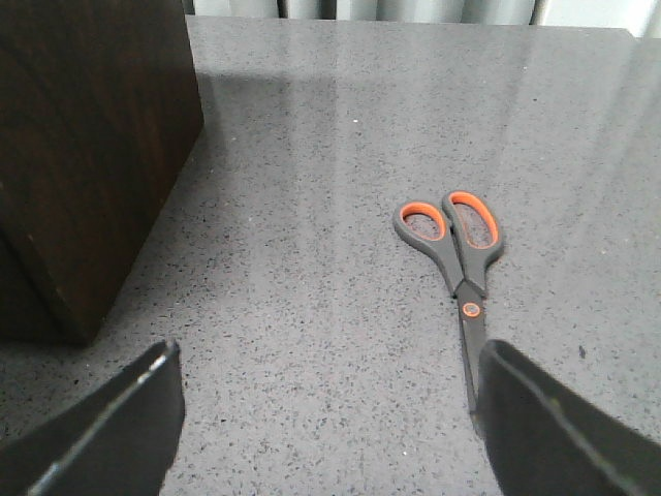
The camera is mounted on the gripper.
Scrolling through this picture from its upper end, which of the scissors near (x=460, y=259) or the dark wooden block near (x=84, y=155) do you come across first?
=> the dark wooden block
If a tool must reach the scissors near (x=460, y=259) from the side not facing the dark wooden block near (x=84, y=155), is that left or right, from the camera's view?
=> right
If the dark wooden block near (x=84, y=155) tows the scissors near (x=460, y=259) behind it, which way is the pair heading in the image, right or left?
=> left
